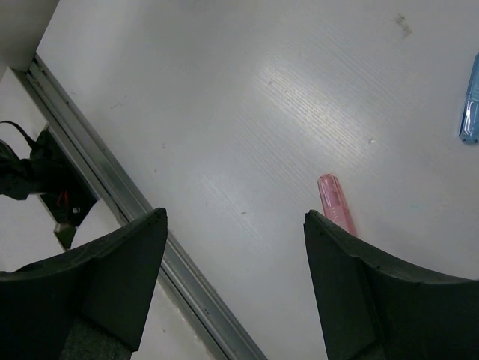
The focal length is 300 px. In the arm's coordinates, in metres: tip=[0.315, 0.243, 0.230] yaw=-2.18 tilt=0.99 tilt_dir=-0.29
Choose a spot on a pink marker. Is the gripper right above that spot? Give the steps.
Pink marker: at (334, 206)
Spot straight below the gripper: (320, 201)
Error right in the image ≈ 0.016 m
Error up in the image ≈ -0.005 m
Image right, in the arm's axes = (cos(yaw), sin(yaw)) = (cos(-2.18), sin(-2.18)) = (-0.572, -0.820)
Image up, in the arm's axes = (-sin(yaw), cos(yaw)) = (0.820, -0.572)
Move = error right × image right + error up × image up = 0.016 × (-0.572, -0.820) + (-0.005) × (0.820, -0.572) = (-0.013, -0.010) m
New position = tip + move = (0.315, 0.243) + (-0.013, -0.010) = (0.302, 0.233) m
Length of the move = √((-0.013)² + (-0.010)²) = 0.016 m
Lined up (within 0.02 m)? 0.016 < 0.02, so yes
